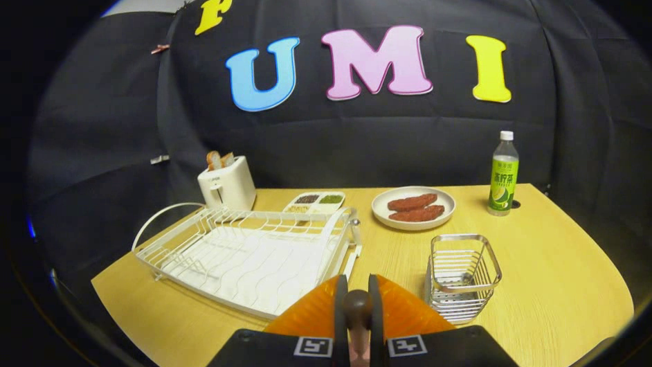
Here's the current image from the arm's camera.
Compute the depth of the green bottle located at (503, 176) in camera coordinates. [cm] Measured from the camera, the green bottle located at (503, 176) is 36.8 centimeters away.
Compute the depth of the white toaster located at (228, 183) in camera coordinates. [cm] Measured from the camera, the white toaster located at (228, 183) is 57.0 centimeters away.
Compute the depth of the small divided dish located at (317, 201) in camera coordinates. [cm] Measured from the camera, the small divided dish located at (317, 201) is 62.2 centimeters away.
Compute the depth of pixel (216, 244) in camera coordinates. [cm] Measured from the camera, pixel (216, 244) is 48.6 centimeters away.
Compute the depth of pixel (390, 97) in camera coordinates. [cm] Measured from the camera, pixel (390, 97) is 63.9 centimeters away.
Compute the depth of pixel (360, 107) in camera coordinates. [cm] Measured from the camera, pixel (360, 107) is 67.5 centimeters away.
